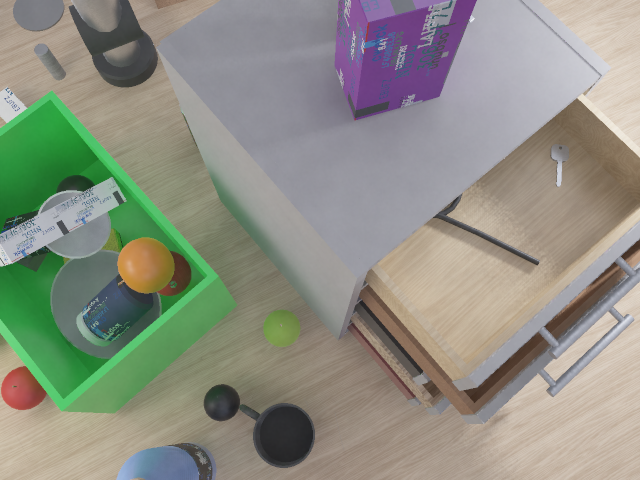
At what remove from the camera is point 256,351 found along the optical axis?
3.399 ft

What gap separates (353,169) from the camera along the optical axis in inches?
24.33

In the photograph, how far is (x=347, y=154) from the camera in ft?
2.042

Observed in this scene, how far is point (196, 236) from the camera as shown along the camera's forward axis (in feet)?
3.576

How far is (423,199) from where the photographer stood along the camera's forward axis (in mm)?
610

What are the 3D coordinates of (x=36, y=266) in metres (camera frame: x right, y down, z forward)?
(-0.479, 0.045, 1.059)

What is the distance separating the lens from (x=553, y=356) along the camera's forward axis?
0.622 m

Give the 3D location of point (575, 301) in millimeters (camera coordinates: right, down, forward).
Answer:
(311, 75, 762)

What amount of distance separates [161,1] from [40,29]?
0.237 meters

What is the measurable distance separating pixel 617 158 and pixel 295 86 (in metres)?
0.361

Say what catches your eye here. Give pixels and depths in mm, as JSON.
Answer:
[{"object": "jar", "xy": [112, 312], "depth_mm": 951}, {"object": "mug", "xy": [282, 434], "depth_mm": 996}]

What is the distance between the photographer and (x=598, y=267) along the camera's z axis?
0.610m

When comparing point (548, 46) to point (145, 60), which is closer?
point (548, 46)

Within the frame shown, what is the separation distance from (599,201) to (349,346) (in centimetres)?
48.0

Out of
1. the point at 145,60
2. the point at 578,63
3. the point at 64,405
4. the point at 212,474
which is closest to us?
the point at 578,63

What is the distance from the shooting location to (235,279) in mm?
1069

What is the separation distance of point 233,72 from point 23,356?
0.470 metres

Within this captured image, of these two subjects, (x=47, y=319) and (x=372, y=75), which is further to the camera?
(x=47, y=319)
